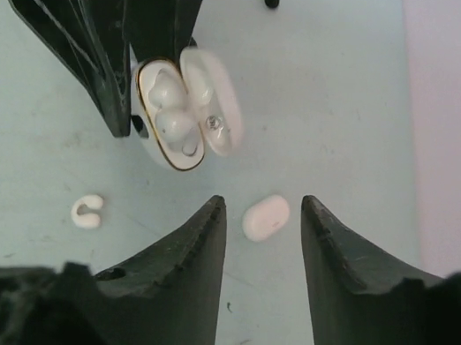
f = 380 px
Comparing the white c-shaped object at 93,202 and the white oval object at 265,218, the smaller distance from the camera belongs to the white c-shaped object.
